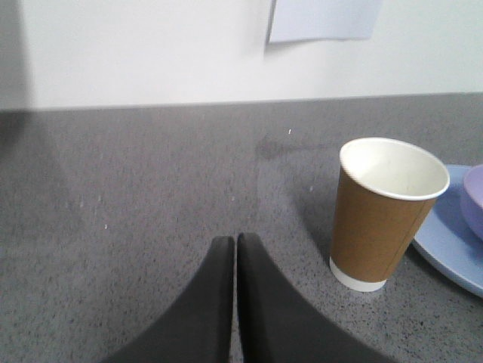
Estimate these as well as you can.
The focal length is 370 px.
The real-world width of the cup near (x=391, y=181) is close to 7 centimeters.
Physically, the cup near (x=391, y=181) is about 14 centimeters in length.
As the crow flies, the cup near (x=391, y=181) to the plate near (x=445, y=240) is 11 centimeters.
